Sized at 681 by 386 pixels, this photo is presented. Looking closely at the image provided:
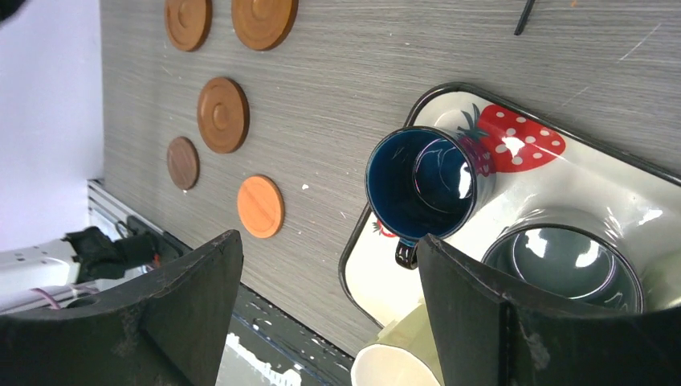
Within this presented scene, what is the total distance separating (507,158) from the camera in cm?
30.1

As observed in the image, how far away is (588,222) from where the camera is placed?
23.2 cm

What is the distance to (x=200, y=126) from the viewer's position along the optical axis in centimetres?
53.7

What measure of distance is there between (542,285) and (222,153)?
43.5 cm

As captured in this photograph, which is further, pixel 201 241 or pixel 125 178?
pixel 125 178

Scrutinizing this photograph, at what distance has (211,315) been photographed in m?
0.113

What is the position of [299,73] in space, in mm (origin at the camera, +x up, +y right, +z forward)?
(150, -44, 423)

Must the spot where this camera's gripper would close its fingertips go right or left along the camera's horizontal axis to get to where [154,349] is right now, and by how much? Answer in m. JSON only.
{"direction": "left", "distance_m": 0.038}

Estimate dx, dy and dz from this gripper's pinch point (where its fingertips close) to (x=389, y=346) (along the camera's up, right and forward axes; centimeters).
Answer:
(-9.7, 4.4, 11.7)

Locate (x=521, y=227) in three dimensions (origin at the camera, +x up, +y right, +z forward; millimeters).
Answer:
(-20, 122, 227)

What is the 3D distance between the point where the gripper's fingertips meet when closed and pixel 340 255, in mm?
285

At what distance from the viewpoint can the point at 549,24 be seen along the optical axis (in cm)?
27.2

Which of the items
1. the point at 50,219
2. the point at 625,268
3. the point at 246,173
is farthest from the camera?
the point at 50,219

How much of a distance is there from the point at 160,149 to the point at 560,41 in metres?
0.620

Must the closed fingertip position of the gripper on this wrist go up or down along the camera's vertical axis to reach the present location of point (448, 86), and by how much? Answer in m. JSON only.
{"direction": "up", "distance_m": 0.117}

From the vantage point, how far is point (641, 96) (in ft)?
0.812

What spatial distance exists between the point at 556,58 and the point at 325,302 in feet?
1.186

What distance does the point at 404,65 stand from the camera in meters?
0.346

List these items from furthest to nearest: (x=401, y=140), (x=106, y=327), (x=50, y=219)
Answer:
(x=50, y=219)
(x=401, y=140)
(x=106, y=327)

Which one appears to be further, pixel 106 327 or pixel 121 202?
pixel 121 202

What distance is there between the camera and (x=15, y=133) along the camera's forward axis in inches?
27.88

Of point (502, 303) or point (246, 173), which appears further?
point (246, 173)

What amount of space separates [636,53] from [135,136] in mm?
750

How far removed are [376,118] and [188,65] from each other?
35.1cm

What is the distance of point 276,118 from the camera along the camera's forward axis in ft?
1.494

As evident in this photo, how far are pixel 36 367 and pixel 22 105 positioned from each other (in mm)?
905

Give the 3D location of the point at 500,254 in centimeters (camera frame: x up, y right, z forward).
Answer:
(-4.1, 11.8, 24.8)
